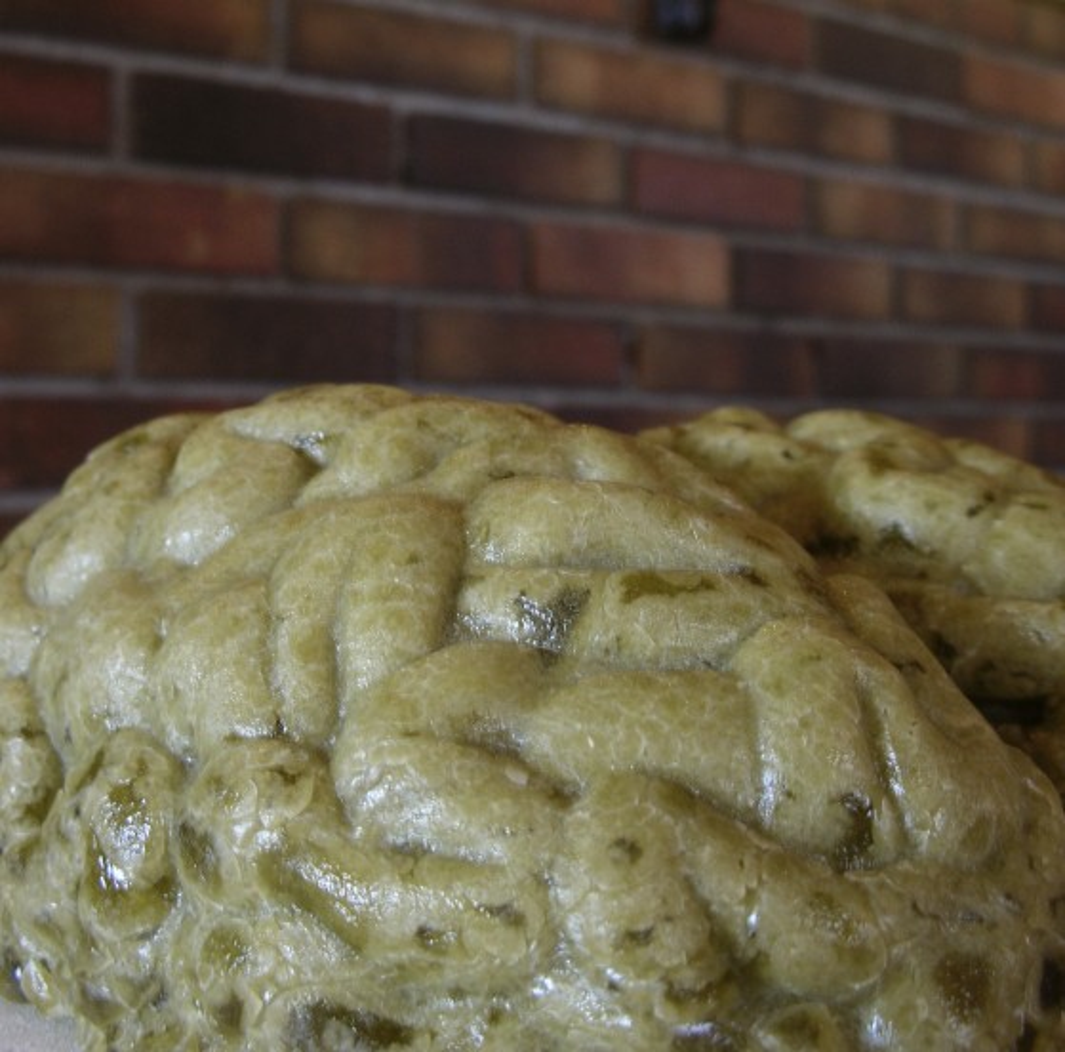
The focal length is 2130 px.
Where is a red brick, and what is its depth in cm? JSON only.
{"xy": [258, 128], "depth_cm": 151.1}
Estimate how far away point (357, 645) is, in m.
0.898
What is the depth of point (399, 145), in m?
1.574
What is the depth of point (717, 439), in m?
1.067
